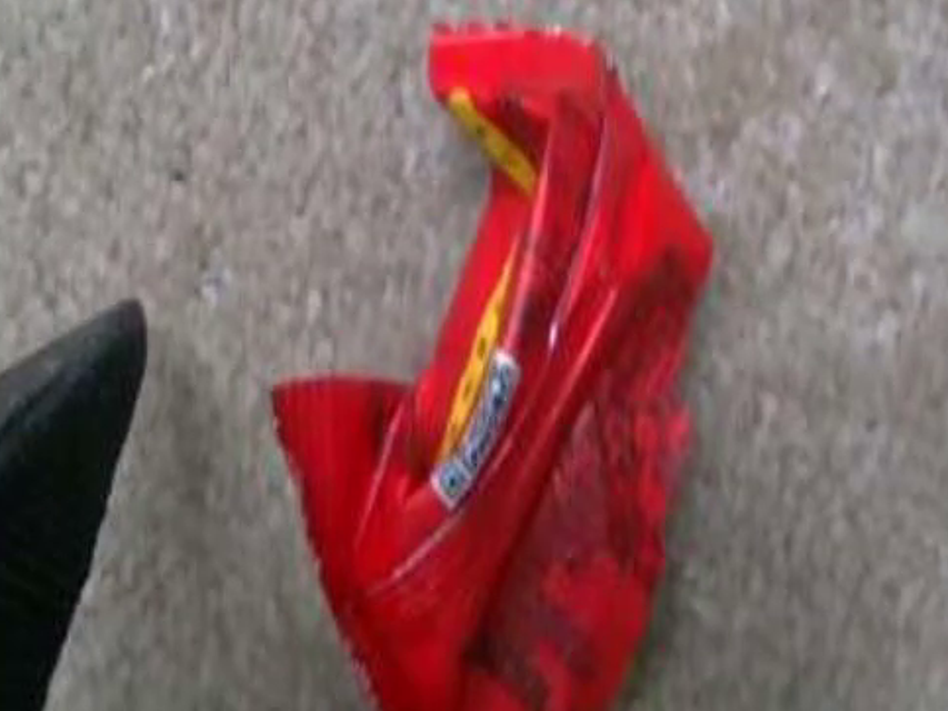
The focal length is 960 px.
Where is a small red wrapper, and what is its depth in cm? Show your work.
Location: (487, 495)
Endpoints: (287, 381), (662, 527)
Span in the image = sqrt((662 - 287)^2 + (527 - 381)^2) = 402 px
Physical span ≈ 4.7 cm
Distance = focal length * physical span / span in the image = 960 * 4.7 / 402 = 11.2 cm
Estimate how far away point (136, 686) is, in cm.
13.0
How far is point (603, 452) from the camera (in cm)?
11.6
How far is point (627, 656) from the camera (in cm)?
11.6
